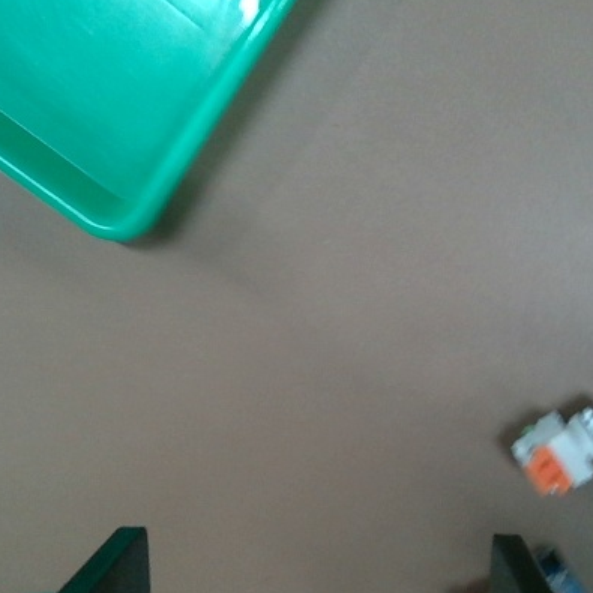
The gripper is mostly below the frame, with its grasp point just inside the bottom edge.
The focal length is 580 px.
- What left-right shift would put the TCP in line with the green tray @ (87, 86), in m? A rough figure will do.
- 0.14m left.
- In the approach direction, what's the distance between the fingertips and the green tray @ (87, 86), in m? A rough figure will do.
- 0.18m.
